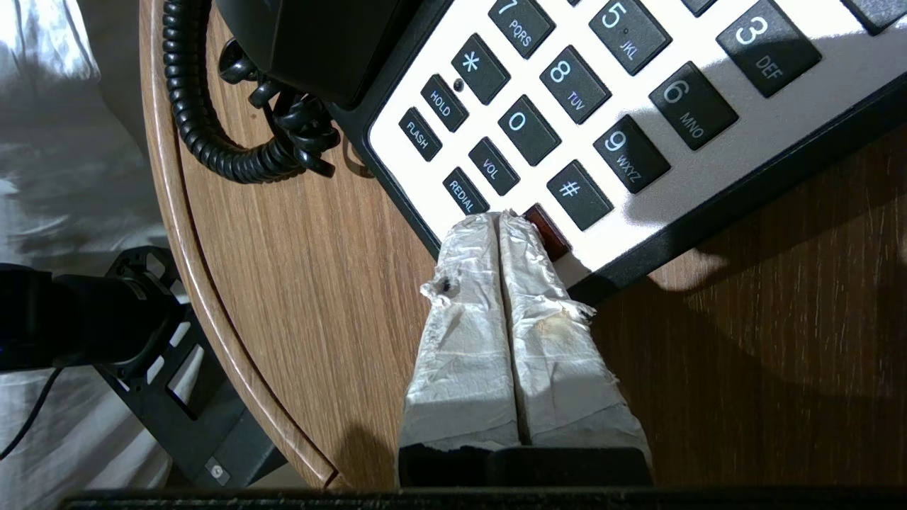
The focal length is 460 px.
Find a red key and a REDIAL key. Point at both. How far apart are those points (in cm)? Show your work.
Red key: pixel (549, 229), depth ≈ 12.0 cm
REDIAL key: pixel (464, 193), depth ≈ 13.2 cm
Gap in the image plane ≈ 2.5 cm
Depth gap = 13.2 - 12.0 = 1.2 cm
Total distance = sqrt(gap in the image plane^2 + depth gap^2) = sqrt(2.5^2 + 1.2^2) = 2.8 cm
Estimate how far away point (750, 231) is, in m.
0.127
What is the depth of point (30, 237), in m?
0.464
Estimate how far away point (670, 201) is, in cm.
10.1
